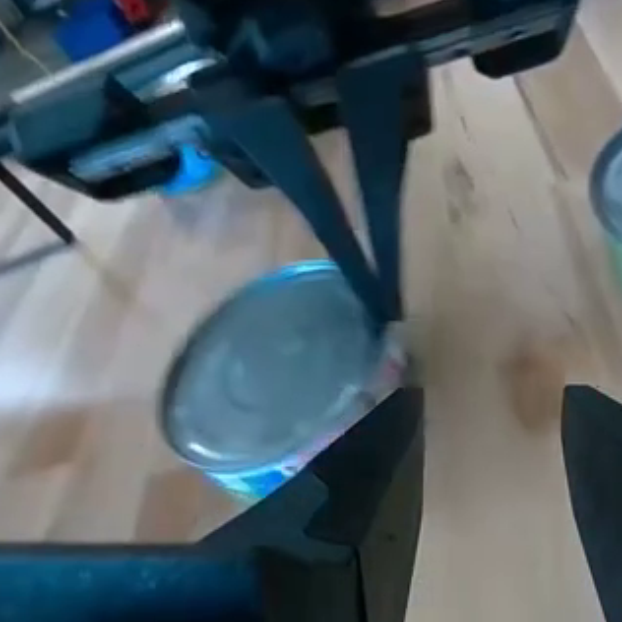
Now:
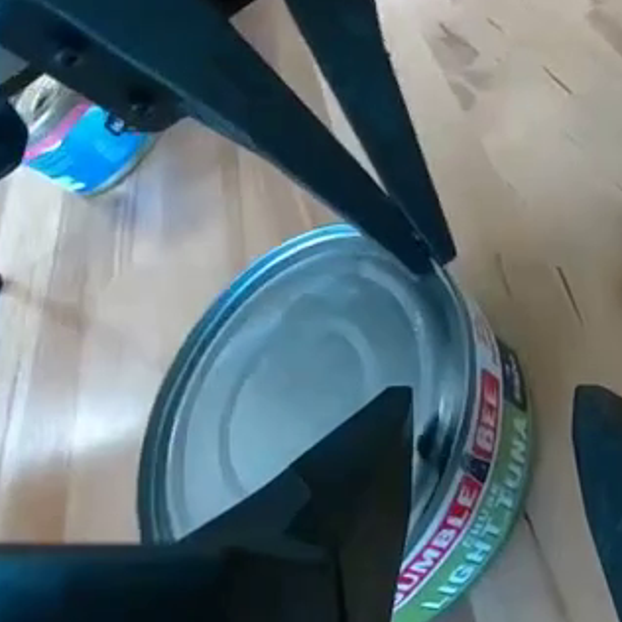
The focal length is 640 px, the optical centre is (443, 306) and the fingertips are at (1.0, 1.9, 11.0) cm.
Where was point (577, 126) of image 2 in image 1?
[515, 257]
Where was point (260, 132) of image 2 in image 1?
[311, 217]
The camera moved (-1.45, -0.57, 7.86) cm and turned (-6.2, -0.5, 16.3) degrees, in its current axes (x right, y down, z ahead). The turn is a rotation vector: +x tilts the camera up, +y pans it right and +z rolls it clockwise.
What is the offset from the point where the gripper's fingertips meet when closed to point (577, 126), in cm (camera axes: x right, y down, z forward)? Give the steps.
Match in image 1: (515, 257)
Lens distortion: small
With the camera's turn undone = (515, 257) rotated by (6.2, 0.5, -16.3) degrees = (495, 168)
Shift in x = 495 - 577 = -82 px
Pixels from centre = 495 - 443 = 52 px
Depth = (focal length * move right - pixels from centre * move ahead) / shift = (640 * (-1.45) - 52 * 7.86) / (-82) = (-928 - 408.72) / (-82) = -1336.72 / (-82) = 16.3 cm
Right of the camera = (x - centre x) * depth / focal length = (577 - 443) * 16.3 / 640 = 3.4 cm
Down from the camera = (y - centre y) * depth / focal length = (126 - 306) * 16.3 / 640 = -4.6 cm
Offset = (right, down, depth) - fingertips = (3.4, -4.6, 16.3) - (1.0, 1.9, 11.0) = (2.4, -6.5, 5.3) cm
Between the fingers? no
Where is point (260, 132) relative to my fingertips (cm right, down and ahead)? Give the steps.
Match in image 1: (311, 217)
Lens distortion: small
With the camera's turn undone = (311, 217) rotated by (6.2, 0.5, -16.3) degrees = (285, 187)
Shift in y = 187 - 132 = 55 px
Pixels from centre = 187 - 306 = -119 px
Depth = (focal length * move down - pixels from centre * move ahead) / shift = (640 * (-0.57) - (-119) * 7.86) / 55 = (-364.8 - (-935.34)) / 55 = 570.54 / 55 = 10.4 cm
Right of the camera = (x - centre x) * depth / focal length = (260 - 443) * 10.4 / 640 = -3.0 cm
Down from the camera = (y - centre y) * depth / focal length = (132 - 306) * 10.4 / 640 = -2.8 cm
Offset = (right, down, depth) - fingertips = (-3.0, -2.8, 10.4) - (1.0, 1.9, 11.0) = (-4.0, -4.7, -0.6) cm
Between the fingers? no
